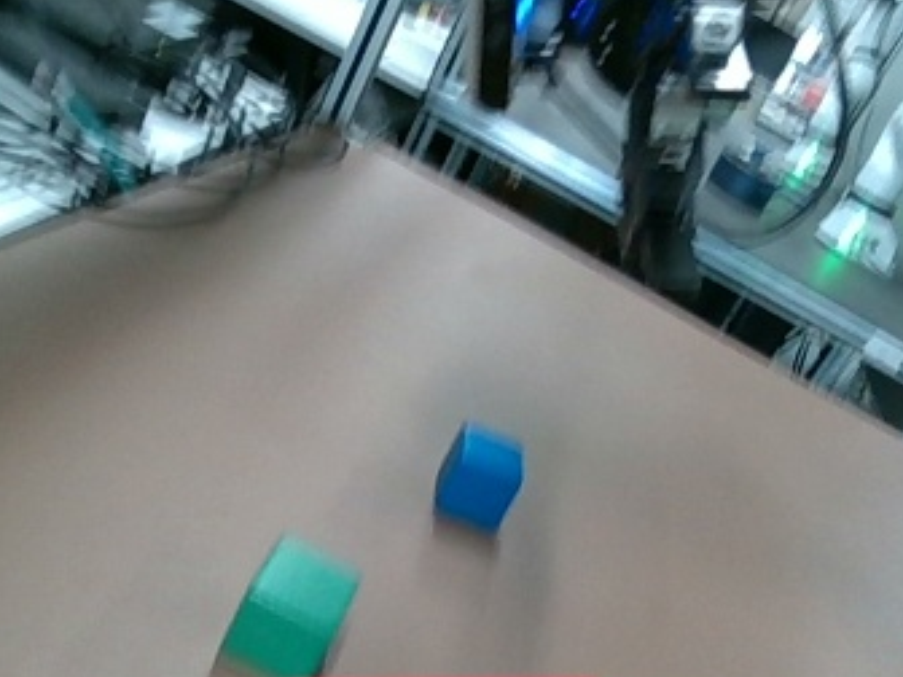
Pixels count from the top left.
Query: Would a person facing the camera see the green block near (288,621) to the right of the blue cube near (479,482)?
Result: Yes
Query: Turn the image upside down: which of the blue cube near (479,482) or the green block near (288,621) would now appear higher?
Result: The green block
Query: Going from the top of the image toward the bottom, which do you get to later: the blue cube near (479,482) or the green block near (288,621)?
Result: The green block
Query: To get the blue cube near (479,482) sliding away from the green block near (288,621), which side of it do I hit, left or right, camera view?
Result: Left
